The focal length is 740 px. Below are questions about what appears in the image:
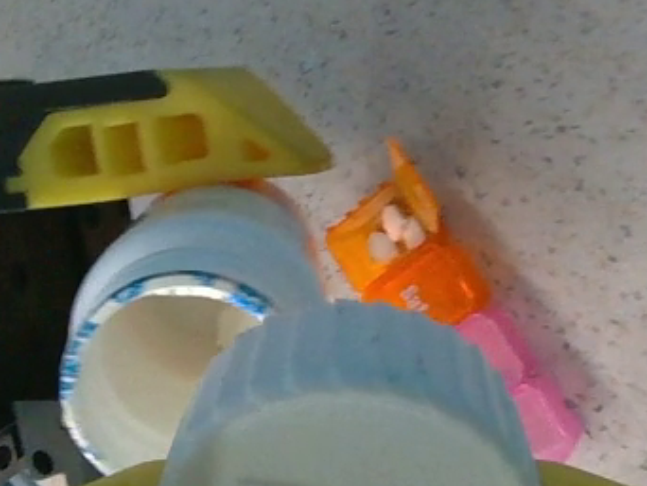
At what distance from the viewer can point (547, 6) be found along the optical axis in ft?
0.844

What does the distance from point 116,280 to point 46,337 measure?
8.6 centimetres

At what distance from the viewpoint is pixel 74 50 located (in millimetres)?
382

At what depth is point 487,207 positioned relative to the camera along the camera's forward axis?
0.901 ft

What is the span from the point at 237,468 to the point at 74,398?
0.042m

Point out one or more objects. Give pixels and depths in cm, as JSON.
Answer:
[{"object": "containers", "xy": [449, 286], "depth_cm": 26.3}, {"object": "ribbed cap", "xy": [349, 466], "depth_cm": 7.4}]

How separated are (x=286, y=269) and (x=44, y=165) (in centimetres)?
6.8

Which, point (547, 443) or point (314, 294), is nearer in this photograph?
point (314, 294)

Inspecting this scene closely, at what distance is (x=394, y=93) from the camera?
29.1cm

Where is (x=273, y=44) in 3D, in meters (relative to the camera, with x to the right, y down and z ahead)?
(-0.021, -0.086, 0.319)

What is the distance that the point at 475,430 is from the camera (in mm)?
72

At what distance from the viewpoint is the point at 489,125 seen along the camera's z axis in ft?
0.892

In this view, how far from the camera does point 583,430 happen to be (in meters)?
0.263

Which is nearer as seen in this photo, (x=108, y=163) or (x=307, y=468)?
(x=307, y=468)

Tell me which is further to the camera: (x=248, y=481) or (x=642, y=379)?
(x=642, y=379)

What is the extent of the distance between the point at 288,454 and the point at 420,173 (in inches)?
8.76

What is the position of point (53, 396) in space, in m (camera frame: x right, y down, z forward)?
(-0.062, 0.035, 0.171)

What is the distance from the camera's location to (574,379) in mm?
263
